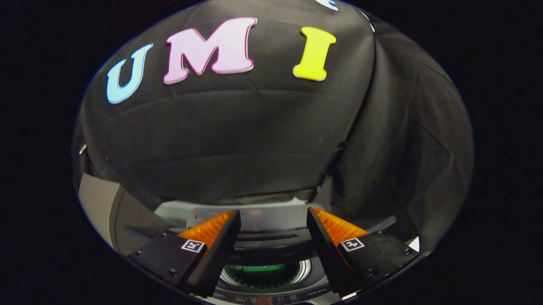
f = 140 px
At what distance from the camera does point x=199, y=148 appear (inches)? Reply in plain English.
22.7 in.

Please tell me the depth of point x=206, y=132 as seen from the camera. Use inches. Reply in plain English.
Approximately 21.1 in.

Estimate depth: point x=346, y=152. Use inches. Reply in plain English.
About 29.4 in.

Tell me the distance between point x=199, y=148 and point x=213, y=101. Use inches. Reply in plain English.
Estimated: 10.1 in.

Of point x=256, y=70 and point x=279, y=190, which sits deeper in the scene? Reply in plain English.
Point x=279, y=190 is the more distant one.

